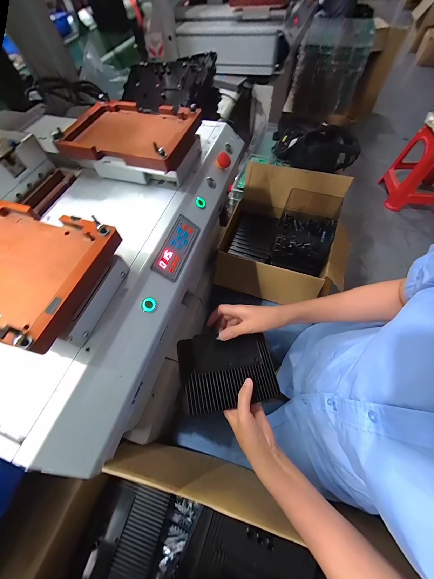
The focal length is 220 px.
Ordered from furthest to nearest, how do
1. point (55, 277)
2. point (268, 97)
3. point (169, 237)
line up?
point (268, 97) > point (169, 237) > point (55, 277)

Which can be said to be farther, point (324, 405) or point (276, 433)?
point (276, 433)

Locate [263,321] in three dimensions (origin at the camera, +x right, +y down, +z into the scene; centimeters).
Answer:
(8.5, 5.9, 40.2)

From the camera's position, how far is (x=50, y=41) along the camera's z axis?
1.544ft

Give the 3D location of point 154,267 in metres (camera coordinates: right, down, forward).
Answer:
(-0.093, -0.033, 0.324)

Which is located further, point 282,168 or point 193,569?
point 282,168

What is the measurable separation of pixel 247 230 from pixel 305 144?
13.13 inches

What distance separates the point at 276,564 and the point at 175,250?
68.2 centimetres

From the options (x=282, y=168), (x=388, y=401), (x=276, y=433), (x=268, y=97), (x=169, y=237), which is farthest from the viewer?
(x=268, y=97)

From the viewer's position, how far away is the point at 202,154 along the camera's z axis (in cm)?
44.1

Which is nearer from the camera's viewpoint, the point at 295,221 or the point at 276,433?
the point at 276,433

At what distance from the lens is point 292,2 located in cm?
79.5

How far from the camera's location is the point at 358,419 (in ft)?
0.80

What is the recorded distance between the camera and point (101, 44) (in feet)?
4.67

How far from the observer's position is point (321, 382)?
0.40 meters

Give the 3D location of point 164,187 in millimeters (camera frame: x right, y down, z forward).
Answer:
(-97, -187, 398)

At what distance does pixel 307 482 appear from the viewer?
0.34m

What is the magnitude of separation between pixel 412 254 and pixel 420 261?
1.35 meters

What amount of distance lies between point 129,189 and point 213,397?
15.91 inches

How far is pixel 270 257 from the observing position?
0.67 meters

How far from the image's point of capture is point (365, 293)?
0.40 meters

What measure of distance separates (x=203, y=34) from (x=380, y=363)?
113.9 cm

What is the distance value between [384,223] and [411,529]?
65.58 inches
